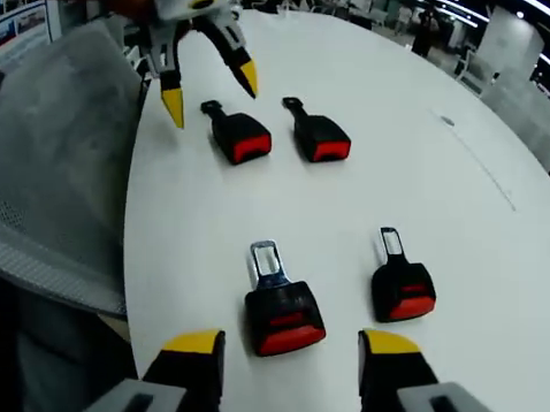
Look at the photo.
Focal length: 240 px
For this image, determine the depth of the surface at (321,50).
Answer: 60.9 centimeters
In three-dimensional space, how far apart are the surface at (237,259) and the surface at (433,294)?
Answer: 16.6 centimeters
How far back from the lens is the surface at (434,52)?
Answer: 331.0 centimeters
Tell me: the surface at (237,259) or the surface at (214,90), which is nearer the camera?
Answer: the surface at (237,259)
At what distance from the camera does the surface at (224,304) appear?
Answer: 17.1 centimeters
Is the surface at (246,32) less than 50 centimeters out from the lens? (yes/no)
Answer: no
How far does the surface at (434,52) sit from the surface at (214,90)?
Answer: 522.6 centimeters
